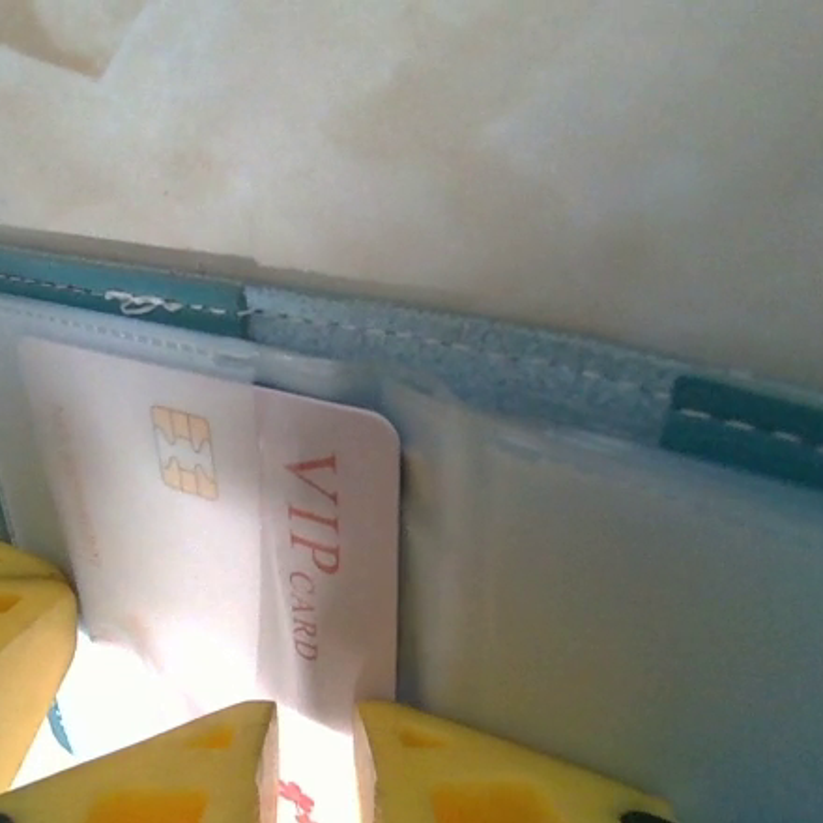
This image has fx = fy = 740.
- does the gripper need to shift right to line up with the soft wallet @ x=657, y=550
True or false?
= true
